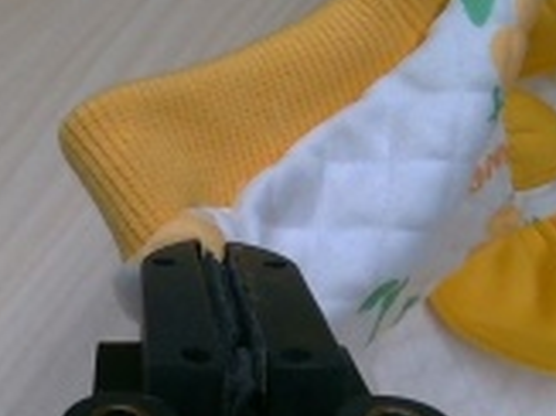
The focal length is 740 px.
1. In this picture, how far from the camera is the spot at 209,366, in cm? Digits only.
7.8
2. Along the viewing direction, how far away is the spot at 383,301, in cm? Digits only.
12.6
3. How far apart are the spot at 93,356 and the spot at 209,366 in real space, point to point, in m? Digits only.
0.157
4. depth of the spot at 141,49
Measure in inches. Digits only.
12.2
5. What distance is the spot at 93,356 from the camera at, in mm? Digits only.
224
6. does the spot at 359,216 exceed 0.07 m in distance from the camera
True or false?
true
